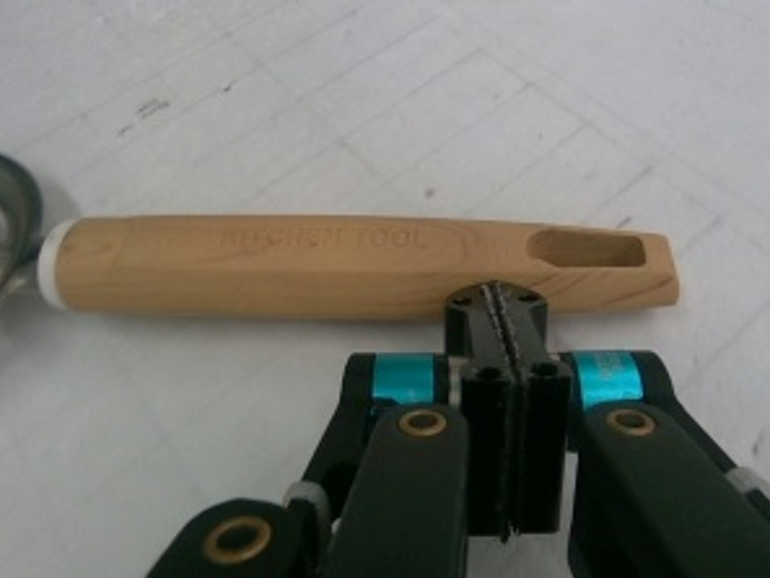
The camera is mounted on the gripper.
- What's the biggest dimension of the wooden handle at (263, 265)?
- 122 mm.
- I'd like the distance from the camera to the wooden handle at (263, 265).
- 107 mm.
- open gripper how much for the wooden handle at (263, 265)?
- 19 mm.
